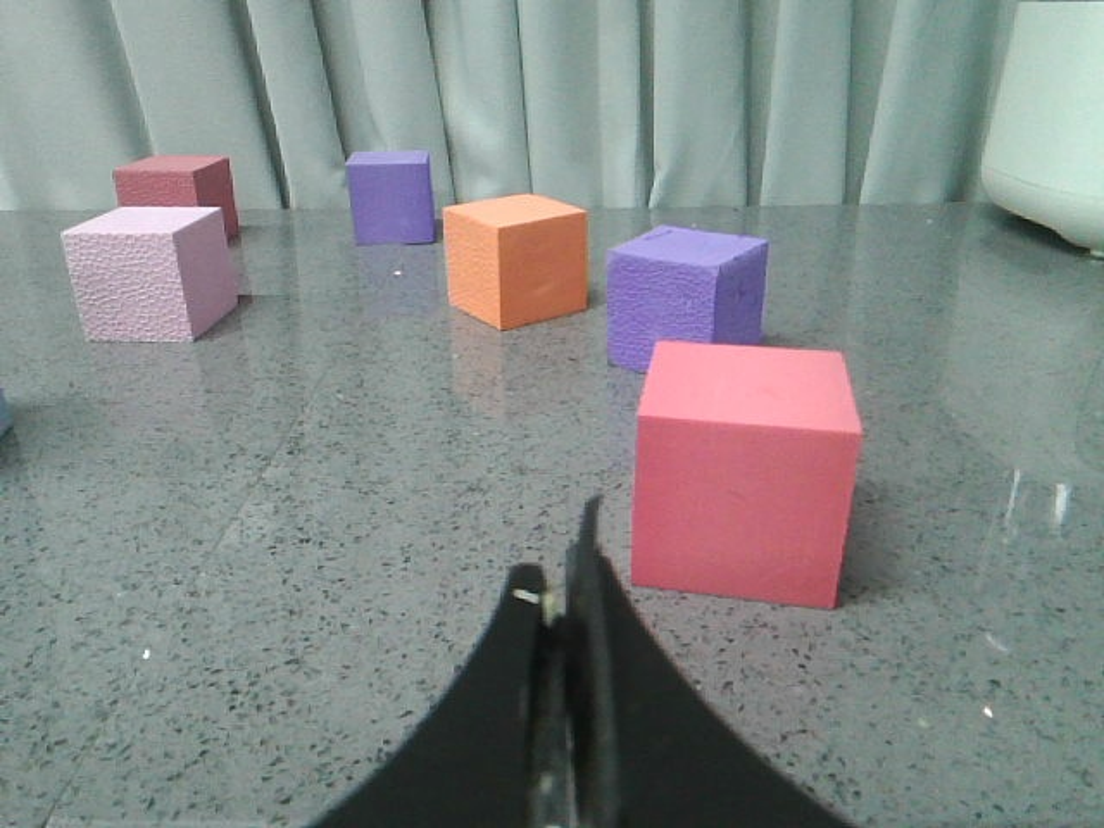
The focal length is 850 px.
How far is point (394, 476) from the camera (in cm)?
32.8
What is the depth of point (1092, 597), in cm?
25.7
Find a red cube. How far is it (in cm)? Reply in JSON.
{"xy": [749, 432], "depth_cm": 23.5}
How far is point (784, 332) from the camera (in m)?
0.467
